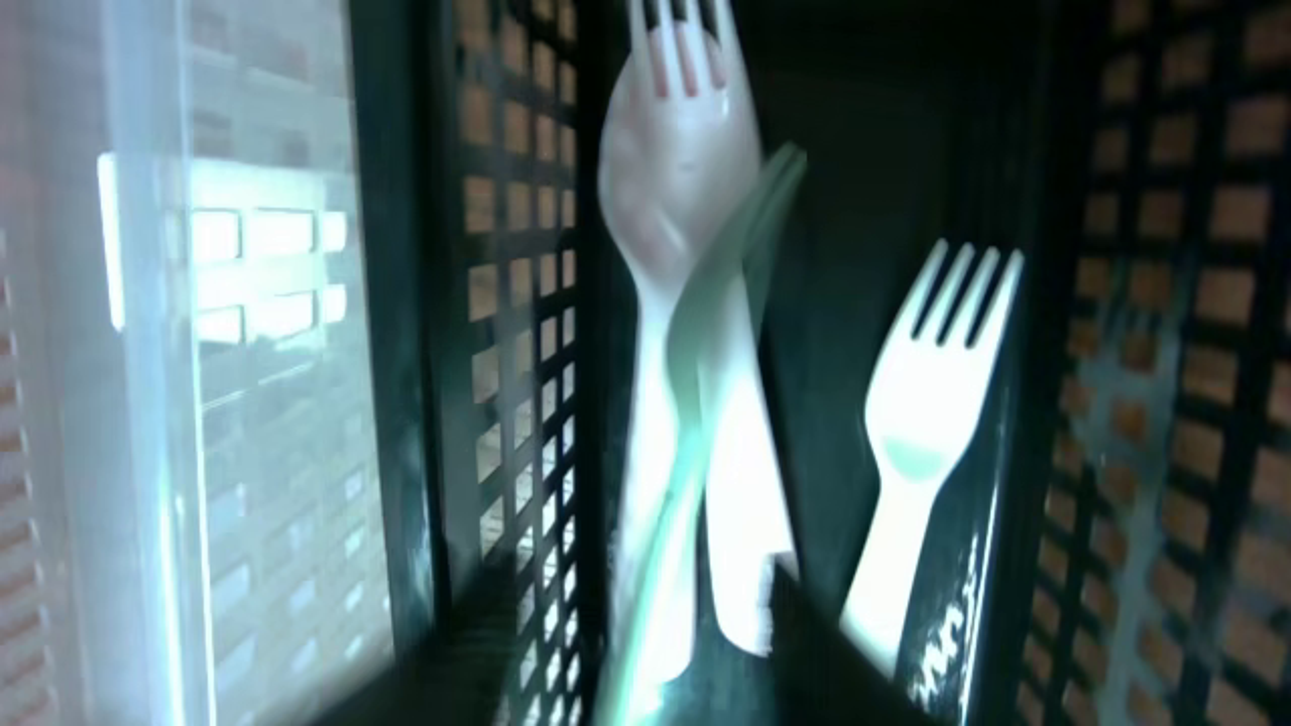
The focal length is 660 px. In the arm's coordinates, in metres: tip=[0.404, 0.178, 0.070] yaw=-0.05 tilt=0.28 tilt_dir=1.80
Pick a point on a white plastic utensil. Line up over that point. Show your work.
White plastic utensil: at (930, 382)
Where the gripper would land: (663, 451)
Error right in the picture ≈ 0.062 m
Error up in the picture ≈ 0.020 m
Picture right, in the arm's axes = (cos(yaw), sin(yaw)) = (cos(-0.05), sin(-0.05)) = (0.999, -0.050)
Picture up, in the arm's axes = (-sin(yaw), cos(yaw)) = (0.050, 0.999)
Move = error right × picture right + error up × picture up = 0.062 × (0.999, -0.050) + 0.020 × (0.050, 0.999) = (0.063, 0.017) m
Target = tip + move = (0.404, 0.178) + (0.063, 0.017) = (0.467, 0.195) m
Length of the move = √(0.063² + 0.017²) = 0.065 m
Already lined up (within 0.02 m)? 0.065 ≥ 0.02, so no
